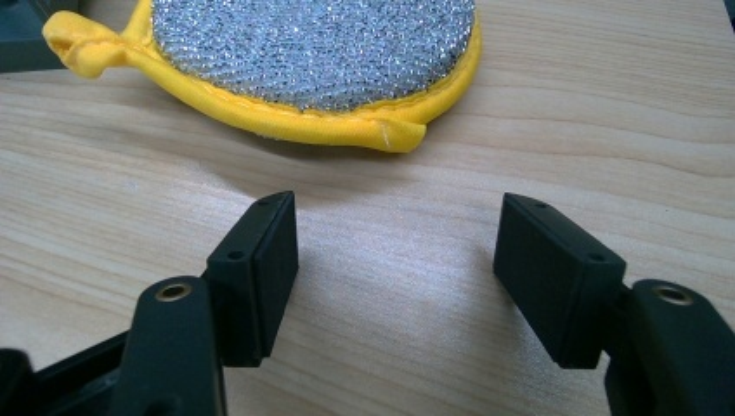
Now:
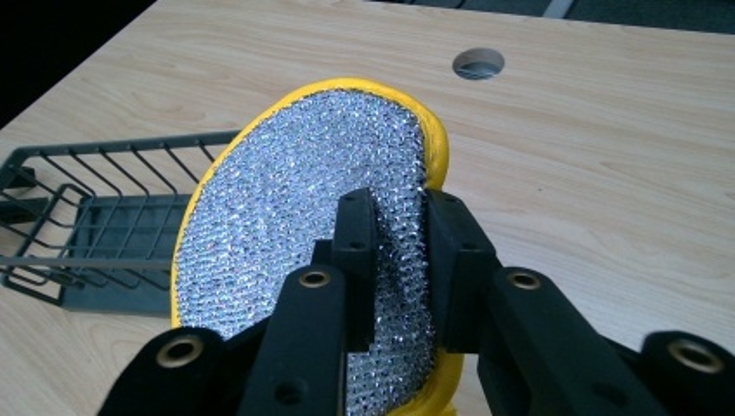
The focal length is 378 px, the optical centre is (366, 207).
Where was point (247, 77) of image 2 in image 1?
out of view
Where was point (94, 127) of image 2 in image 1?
out of view
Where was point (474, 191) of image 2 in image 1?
out of view
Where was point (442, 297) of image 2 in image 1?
on the gripper
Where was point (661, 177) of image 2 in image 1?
out of view
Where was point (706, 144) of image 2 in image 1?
out of view
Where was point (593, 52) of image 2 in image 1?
out of view
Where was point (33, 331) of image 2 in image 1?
out of view
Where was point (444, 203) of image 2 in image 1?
on the gripper
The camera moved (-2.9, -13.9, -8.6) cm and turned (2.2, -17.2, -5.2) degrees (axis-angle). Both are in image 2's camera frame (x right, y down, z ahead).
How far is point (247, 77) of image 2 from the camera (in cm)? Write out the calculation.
In image 1: out of view, so can't triangulate
Depth by eye ≈ 44.2 cm
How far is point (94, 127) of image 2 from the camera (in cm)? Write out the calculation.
In image 1: out of view, so can't triangulate
Depth by eye ≈ 45.5 cm
